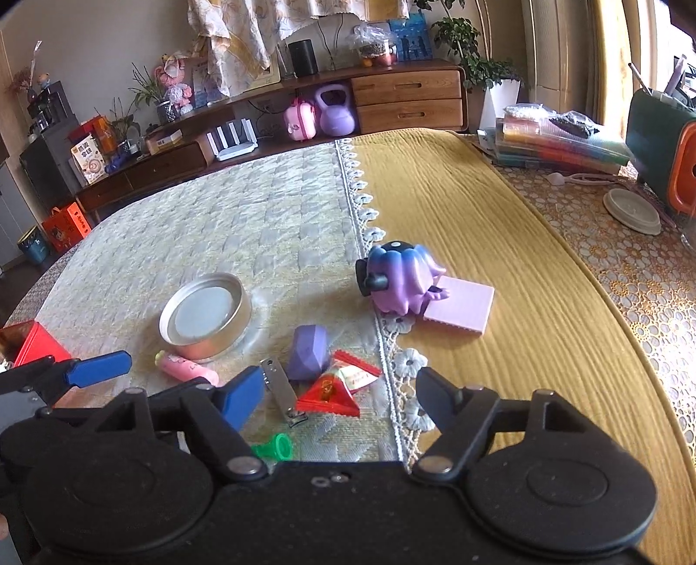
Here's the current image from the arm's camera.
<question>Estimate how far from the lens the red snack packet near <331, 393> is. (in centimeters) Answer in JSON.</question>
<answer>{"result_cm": 16.6}</answer>
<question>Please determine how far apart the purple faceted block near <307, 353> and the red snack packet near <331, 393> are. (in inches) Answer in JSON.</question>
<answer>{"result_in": 1.4}</answer>
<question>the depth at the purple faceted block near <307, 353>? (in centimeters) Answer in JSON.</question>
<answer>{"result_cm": 19.5}</answer>
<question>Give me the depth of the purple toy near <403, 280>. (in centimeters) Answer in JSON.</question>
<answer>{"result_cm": 18.9}</answer>
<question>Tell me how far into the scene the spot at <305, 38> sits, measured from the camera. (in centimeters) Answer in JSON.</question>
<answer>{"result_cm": 129.8}</answer>
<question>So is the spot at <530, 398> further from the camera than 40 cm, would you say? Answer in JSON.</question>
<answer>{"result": false}</answer>
